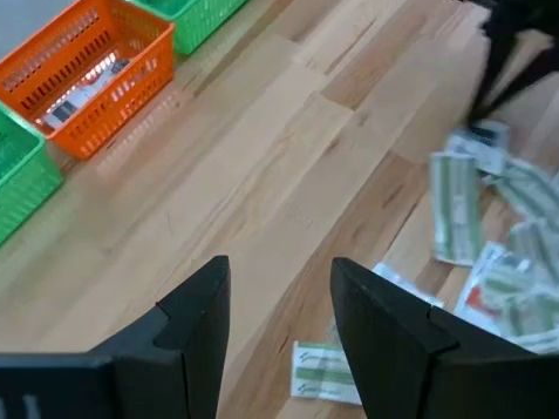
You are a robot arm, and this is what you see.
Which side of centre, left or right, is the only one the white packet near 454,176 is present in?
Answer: Right
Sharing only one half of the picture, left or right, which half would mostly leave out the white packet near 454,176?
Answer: Left
